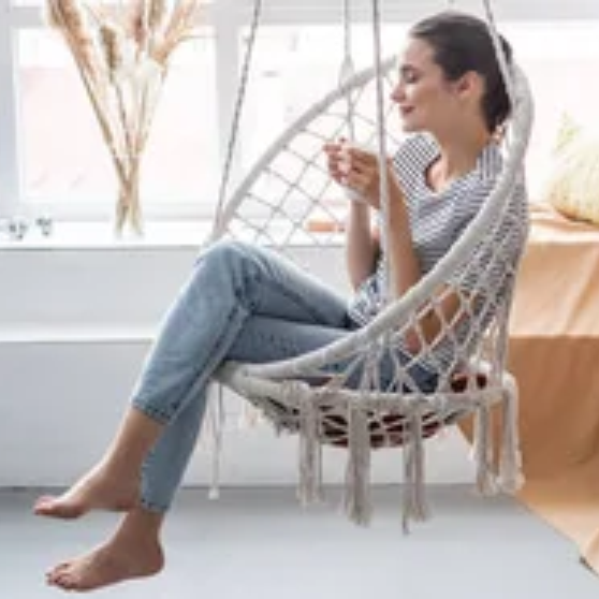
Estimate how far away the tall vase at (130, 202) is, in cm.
434.0
